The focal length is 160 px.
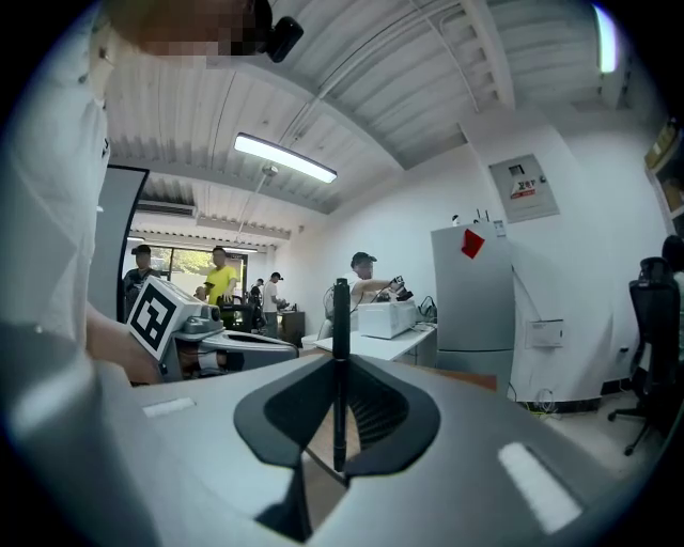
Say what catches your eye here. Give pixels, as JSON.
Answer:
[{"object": "marker", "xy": [342, 309]}]

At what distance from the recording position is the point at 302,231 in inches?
150.29

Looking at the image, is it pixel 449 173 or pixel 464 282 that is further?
pixel 449 173

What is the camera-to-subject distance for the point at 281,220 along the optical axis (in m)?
3.609

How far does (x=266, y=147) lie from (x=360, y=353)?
190.2 cm

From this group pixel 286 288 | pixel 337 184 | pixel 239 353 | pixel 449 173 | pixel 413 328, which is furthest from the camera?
pixel 286 288

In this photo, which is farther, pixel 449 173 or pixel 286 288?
pixel 286 288

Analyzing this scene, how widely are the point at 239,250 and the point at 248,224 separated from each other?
1.054 m

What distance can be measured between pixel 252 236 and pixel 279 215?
5.361 feet

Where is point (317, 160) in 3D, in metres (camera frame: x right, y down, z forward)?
(-0.348, -1.561, 1.944)

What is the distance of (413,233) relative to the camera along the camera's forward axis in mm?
1833

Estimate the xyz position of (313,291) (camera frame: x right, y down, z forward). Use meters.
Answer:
(-0.618, 0.357, 3.328)

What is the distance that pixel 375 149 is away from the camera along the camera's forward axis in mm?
1580

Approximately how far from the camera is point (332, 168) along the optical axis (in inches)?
82.72

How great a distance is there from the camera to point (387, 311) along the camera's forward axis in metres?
1.081

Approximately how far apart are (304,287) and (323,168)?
2.599 m

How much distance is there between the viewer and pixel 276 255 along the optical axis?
16.532 ft

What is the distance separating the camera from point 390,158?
1.714m
